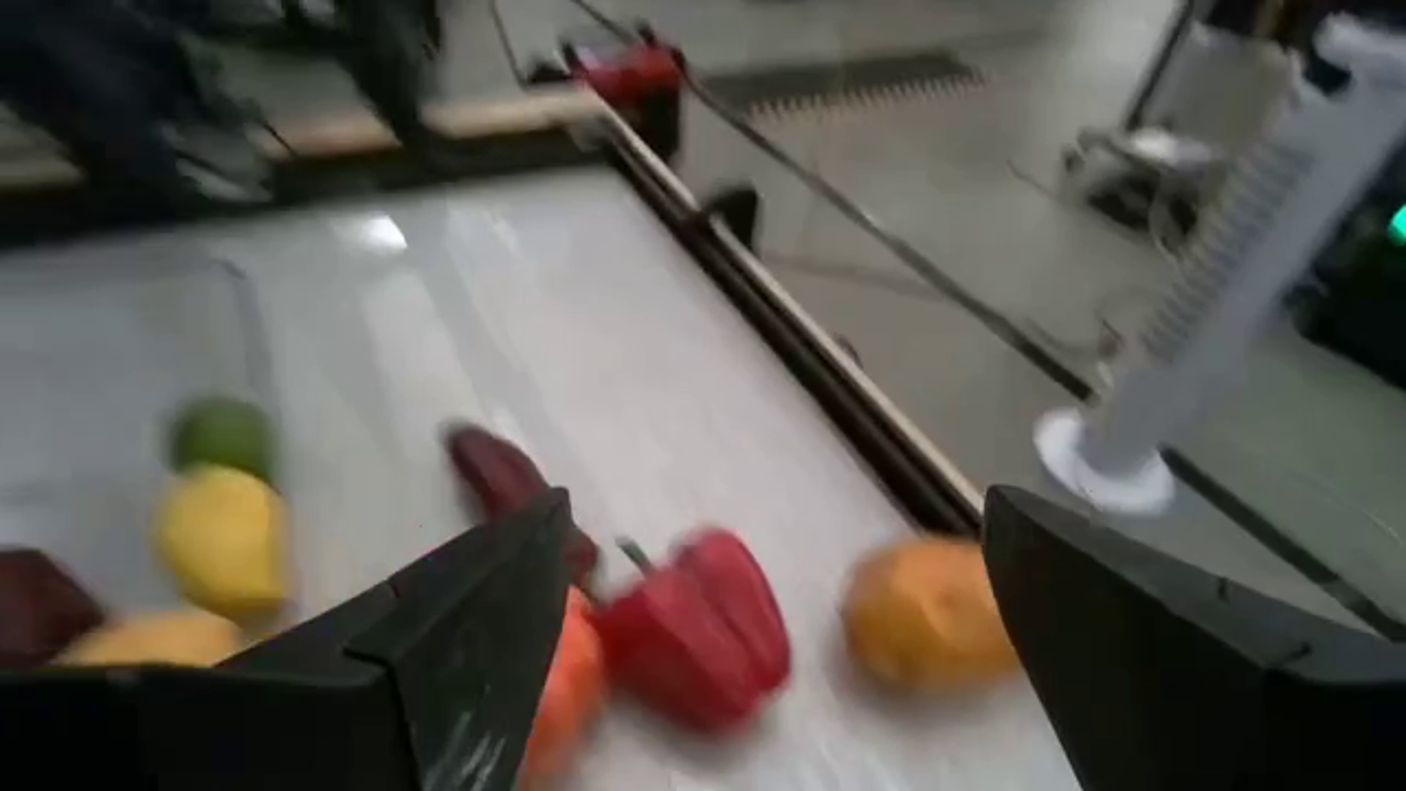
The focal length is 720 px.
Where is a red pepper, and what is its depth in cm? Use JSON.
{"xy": [695, 644], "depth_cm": 26.9}
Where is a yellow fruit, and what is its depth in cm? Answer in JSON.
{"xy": [222, 539], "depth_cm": 28.8}
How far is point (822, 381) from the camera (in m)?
0.456
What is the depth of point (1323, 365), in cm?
219.8
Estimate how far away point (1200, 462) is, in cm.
181.4
